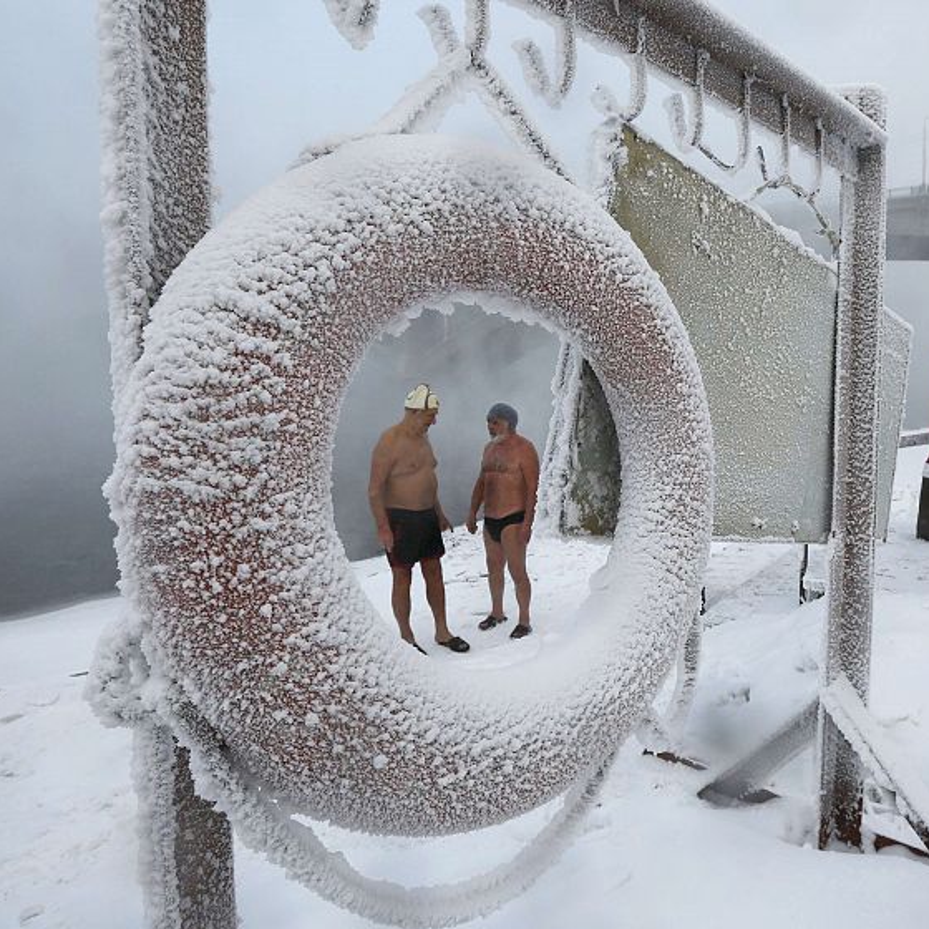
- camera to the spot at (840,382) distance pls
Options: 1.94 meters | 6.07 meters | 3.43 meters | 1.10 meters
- 1.94 meters
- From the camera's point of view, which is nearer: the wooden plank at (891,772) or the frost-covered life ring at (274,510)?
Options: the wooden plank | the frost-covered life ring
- the frost-covered life ring
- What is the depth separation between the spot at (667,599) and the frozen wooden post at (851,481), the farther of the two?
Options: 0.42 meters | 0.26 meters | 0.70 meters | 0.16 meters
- 0.70 meters
